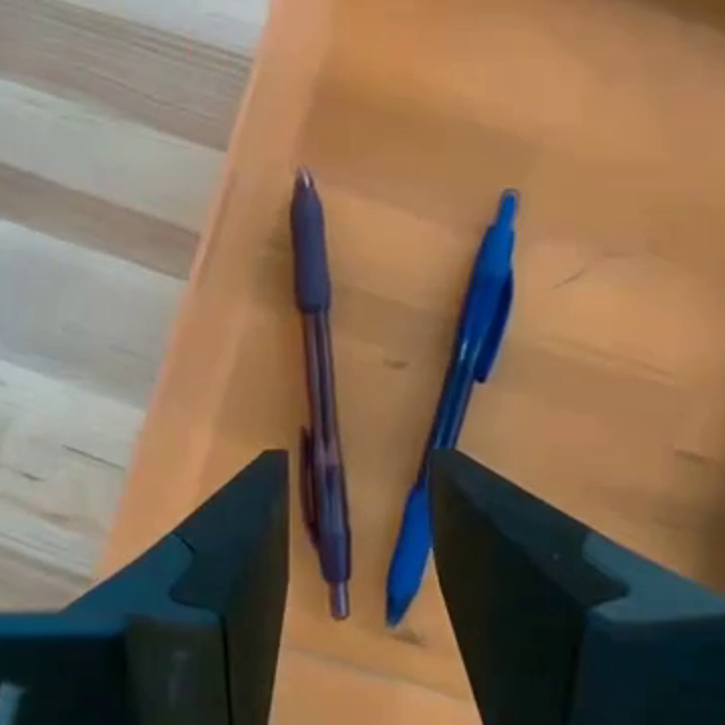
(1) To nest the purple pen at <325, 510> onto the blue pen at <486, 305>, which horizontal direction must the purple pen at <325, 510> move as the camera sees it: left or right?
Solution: Right.
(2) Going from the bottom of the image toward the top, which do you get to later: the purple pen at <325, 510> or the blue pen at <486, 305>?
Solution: The blue pen.
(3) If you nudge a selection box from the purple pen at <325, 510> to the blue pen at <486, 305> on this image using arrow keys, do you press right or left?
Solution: Right.
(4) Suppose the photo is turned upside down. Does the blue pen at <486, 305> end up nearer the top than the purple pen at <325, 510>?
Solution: No.
